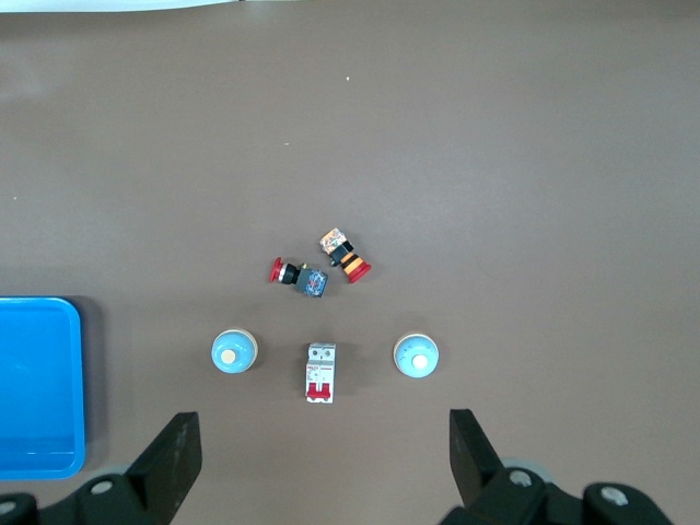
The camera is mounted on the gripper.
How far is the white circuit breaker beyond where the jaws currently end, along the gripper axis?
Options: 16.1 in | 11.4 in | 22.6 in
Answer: 16.1 in
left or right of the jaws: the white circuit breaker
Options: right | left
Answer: left
